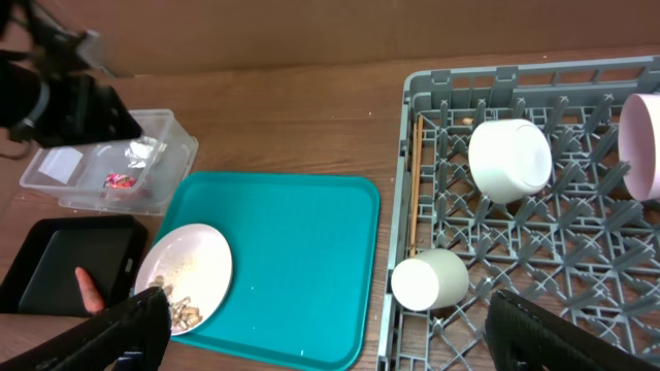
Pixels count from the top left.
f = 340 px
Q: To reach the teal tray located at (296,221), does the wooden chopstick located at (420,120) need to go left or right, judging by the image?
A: left
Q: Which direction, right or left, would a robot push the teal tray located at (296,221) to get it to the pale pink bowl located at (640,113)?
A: right
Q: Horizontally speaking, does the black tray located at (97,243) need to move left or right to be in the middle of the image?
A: right
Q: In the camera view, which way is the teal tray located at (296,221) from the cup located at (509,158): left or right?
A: left
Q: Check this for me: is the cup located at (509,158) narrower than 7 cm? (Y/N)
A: N.
